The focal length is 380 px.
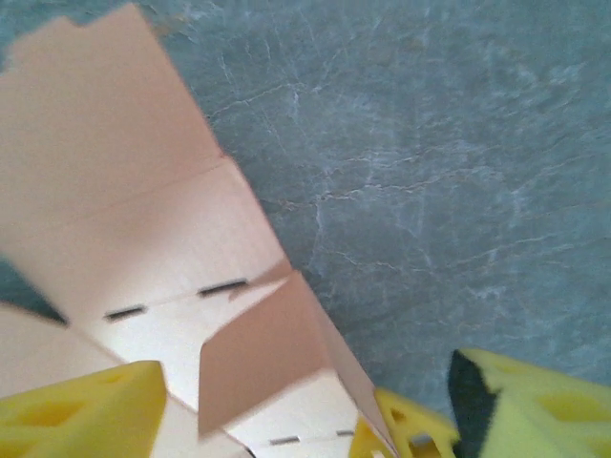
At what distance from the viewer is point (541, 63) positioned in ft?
0.79

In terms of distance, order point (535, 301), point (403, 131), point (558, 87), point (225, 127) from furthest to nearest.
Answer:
1. point (535, 301)
2. point (558, 87)
3. point (403, 131)
4. point (225, 127)

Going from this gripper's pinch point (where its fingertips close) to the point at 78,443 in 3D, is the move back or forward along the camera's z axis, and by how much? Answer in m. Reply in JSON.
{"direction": "back", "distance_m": 0.030}

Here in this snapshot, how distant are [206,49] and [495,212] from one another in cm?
21.1

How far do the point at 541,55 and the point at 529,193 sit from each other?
90 millimetres

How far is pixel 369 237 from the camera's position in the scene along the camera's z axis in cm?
23.5

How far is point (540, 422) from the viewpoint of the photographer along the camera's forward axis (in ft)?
0.20

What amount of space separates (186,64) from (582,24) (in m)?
0.25

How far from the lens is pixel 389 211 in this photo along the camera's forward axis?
0.770ft

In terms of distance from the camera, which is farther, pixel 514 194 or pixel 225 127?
pixel 514 194

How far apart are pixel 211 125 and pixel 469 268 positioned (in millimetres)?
198

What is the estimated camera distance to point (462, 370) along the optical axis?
89 millimetres

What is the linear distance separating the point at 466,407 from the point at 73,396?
0.279 feet

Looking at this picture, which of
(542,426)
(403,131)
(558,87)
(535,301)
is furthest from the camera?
(535,301)

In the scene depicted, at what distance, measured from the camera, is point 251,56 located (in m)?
0.19

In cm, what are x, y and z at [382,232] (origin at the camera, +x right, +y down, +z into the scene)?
(5.1, 0.2, 23.7)

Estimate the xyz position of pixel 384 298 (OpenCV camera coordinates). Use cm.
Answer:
(5.5, 4.5, 25.0)

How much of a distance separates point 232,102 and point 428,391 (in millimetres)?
246

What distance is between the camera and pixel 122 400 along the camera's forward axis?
0.254 feet

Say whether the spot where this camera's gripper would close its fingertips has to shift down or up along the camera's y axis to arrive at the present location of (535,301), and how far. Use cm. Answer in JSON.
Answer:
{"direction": "down", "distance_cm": 2.1}

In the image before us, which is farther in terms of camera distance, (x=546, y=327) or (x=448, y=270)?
(x=546, y=327)

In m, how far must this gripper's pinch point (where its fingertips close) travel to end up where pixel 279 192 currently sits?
0.13

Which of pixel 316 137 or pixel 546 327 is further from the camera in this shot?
pixel 546 327

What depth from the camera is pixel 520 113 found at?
246 mm

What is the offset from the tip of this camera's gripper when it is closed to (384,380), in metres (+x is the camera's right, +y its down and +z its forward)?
(0.058, 0.073, 0.173)

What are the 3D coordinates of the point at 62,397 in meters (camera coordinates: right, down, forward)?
(-0.046, 0.033, 0.072)

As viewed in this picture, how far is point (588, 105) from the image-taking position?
261mm
